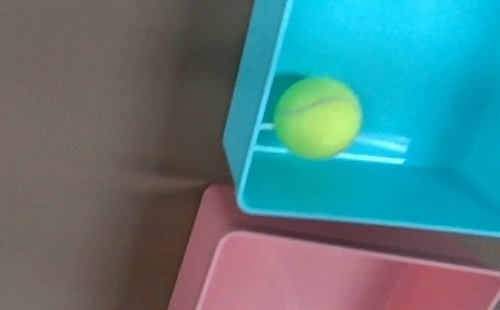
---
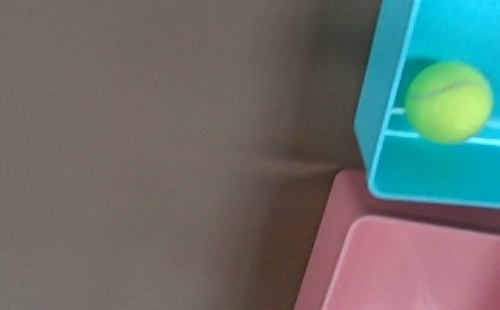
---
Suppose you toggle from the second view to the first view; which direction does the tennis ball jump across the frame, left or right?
left

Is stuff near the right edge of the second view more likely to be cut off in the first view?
no

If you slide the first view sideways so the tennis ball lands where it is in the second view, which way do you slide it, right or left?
right

